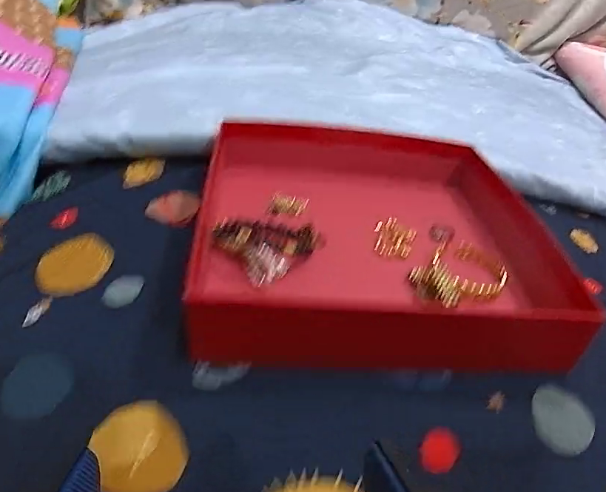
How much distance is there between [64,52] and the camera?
0.556m

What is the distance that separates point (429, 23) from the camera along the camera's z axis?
43.06 inches

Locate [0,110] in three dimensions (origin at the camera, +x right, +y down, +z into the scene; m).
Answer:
(-0.280, -0.145, 0.355)

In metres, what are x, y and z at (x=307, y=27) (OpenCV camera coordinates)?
(0.027, -0.498, 0.949)

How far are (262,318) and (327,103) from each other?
363 millimetres

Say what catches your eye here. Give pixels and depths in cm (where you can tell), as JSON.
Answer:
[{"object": "gold bangle", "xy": [462, 287]}, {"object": "black bead bracelet", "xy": [268, 234]}, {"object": "light blue pillow", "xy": [302, 67], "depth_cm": 63.3}, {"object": "red tray", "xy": [384, 337], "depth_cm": 22.0}]

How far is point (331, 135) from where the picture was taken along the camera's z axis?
409mm

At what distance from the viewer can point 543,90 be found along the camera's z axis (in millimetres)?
931

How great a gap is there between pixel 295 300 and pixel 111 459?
112mm

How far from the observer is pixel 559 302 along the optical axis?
0.272 m

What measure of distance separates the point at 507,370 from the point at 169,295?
21.2 cm

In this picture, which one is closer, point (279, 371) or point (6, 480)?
point (6, 480)

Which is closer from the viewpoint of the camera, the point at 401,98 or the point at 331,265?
the point at 331,265

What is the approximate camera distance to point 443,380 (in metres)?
0.236

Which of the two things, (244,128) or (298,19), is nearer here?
(244,128)

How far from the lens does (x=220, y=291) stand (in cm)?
27.7

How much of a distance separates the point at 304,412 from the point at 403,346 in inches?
2.38

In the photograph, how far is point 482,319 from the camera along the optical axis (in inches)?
8.53
